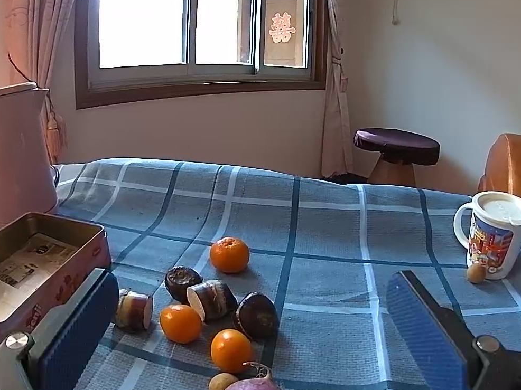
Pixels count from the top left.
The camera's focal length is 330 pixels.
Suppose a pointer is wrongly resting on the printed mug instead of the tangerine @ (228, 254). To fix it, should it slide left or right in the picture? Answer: Left
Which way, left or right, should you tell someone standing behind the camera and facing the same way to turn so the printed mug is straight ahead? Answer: Right
